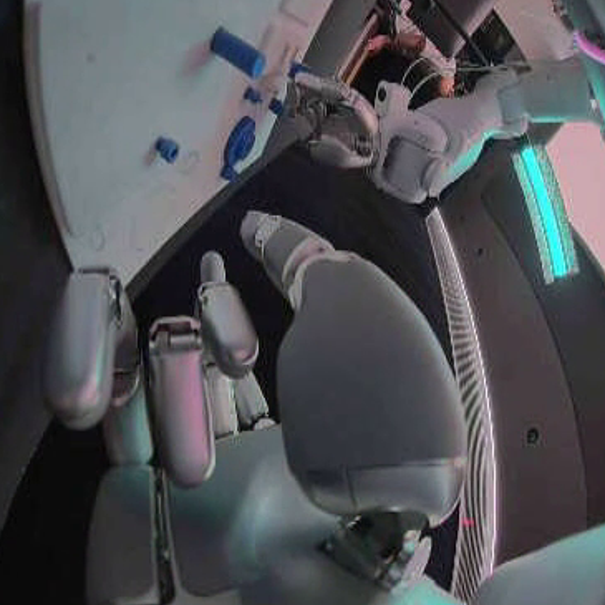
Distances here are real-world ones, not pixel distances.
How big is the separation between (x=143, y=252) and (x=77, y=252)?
10.4 cm

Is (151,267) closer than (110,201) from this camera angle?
No

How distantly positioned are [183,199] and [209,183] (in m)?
0.06

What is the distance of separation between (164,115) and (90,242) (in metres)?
0.09

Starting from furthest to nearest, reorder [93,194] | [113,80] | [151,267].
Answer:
[151,267]
[93,194]
[113,80]

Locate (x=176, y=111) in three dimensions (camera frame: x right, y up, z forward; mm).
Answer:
(-88, 112, 122)

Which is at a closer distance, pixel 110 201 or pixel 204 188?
pixel 110 201

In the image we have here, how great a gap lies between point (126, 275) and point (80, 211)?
0.12m

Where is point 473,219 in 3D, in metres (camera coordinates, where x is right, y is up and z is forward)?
(1.835, 0.685, 1.954)

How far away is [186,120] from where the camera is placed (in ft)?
0.46

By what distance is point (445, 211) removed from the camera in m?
2.45

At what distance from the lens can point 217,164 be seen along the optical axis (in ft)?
0.88

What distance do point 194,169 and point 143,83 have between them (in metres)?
0.14

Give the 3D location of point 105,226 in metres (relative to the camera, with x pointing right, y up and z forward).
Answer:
(-0.141, 0.044, 0.117)

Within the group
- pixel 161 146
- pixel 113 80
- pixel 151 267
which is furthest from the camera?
pixel 151 267

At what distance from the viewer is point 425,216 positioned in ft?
8.66

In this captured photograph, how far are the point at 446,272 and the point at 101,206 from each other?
244.5 cm

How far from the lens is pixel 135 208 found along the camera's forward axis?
0.14 meters

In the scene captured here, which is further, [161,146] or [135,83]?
[161,146]

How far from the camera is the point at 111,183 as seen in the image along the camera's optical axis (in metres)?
0.10

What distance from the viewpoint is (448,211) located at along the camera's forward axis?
94.51 inches

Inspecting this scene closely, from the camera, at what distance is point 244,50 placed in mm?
108

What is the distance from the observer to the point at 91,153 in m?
0.07
